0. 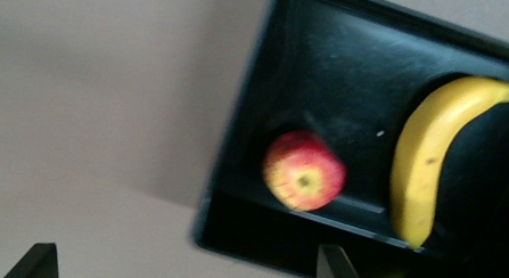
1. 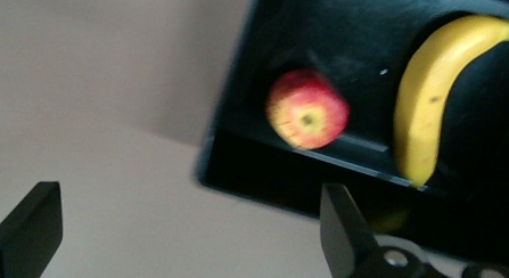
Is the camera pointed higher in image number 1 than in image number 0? no
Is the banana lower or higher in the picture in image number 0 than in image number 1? lower
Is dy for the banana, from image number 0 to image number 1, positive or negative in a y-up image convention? positive
